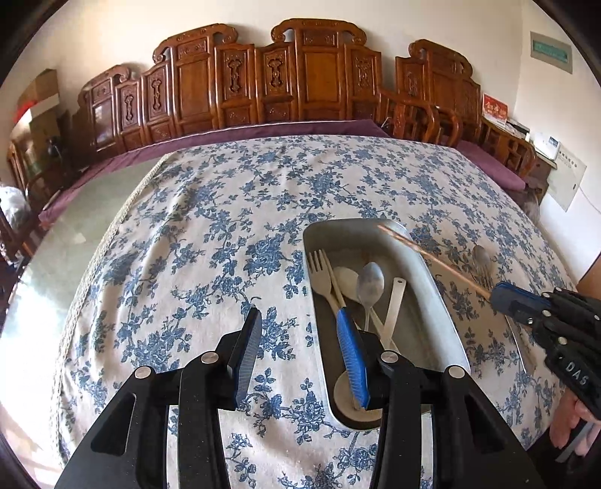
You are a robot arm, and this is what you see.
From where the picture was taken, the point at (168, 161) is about 0.523 meters away.
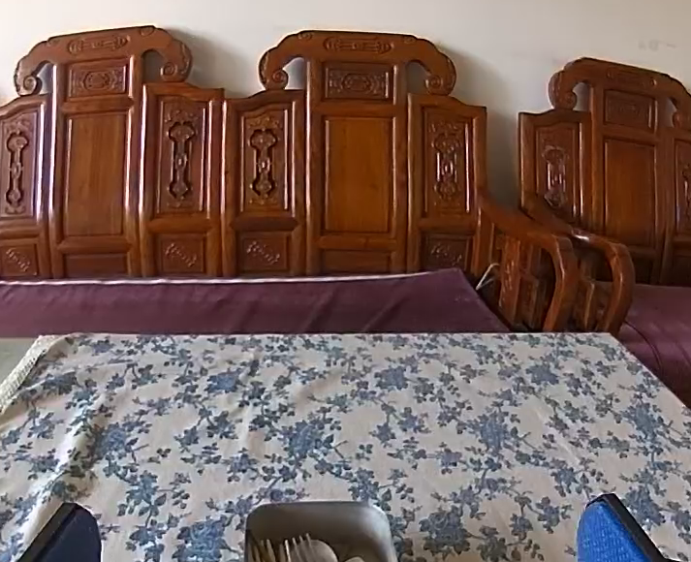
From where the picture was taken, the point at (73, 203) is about 1.492 meters away.
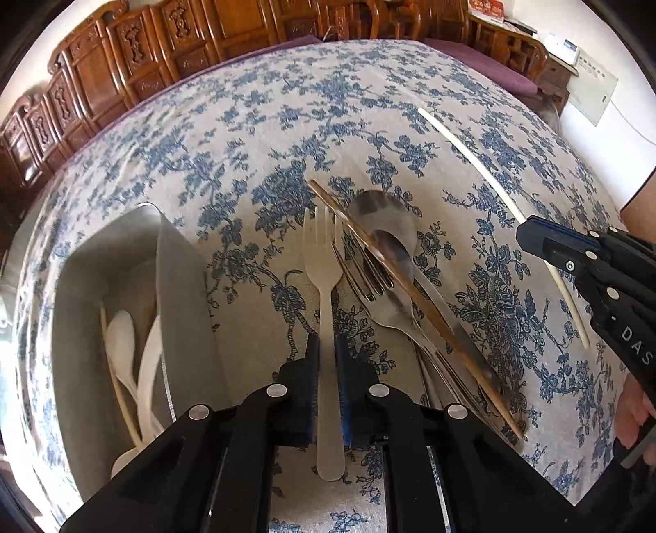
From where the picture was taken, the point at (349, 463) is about 0.107 meters away.
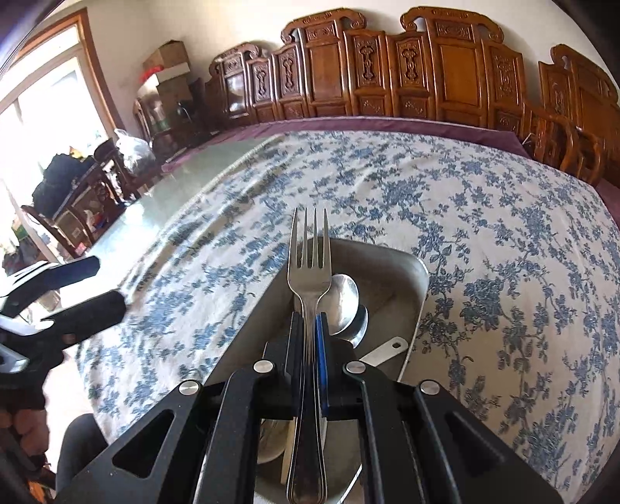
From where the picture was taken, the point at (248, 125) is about 1.438 meters away.
